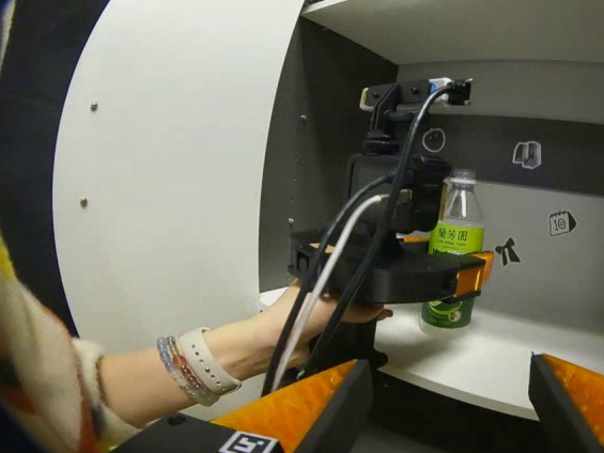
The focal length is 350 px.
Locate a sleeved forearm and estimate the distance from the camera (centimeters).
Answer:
(185, 361), 23.5 centimeters

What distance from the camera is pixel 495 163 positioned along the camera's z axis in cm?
40.5

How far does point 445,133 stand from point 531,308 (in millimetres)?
325

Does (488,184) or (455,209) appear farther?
(488,184)

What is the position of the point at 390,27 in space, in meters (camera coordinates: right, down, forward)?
(0.091, -0.301, 0.376)

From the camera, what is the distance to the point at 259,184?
41.4 centimetres

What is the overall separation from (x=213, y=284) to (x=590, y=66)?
0.59 m

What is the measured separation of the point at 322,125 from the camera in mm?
458

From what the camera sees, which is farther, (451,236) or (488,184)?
(488,184)

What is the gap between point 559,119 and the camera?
0.33 m

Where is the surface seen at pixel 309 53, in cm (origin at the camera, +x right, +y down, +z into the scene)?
(-1.1, -25.7, 41.0)

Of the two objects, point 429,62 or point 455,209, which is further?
point 429,62

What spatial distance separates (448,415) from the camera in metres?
0.43

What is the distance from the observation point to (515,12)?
249 millimetres

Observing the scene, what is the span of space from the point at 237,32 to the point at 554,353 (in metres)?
0.54

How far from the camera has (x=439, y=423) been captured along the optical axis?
418mm

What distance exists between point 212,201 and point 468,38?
39.8 cm

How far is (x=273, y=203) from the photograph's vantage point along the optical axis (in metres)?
0.44
